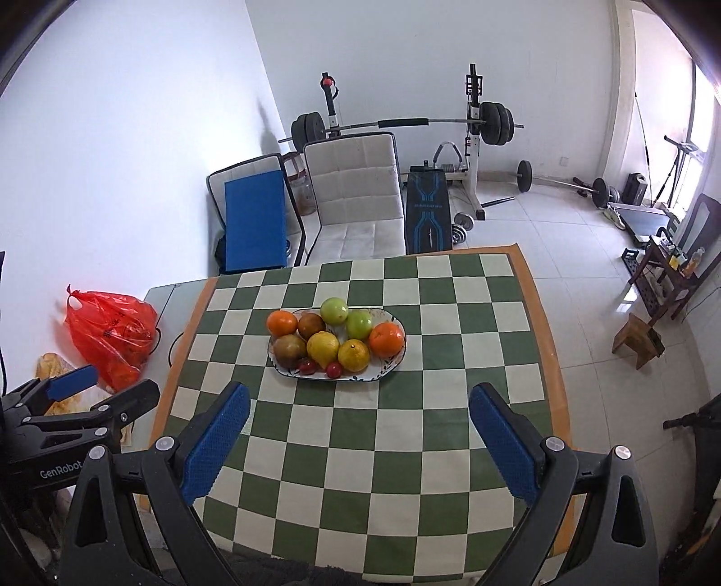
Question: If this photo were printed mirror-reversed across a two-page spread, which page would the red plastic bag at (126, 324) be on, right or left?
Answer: right

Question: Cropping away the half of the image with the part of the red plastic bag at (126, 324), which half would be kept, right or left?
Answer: right

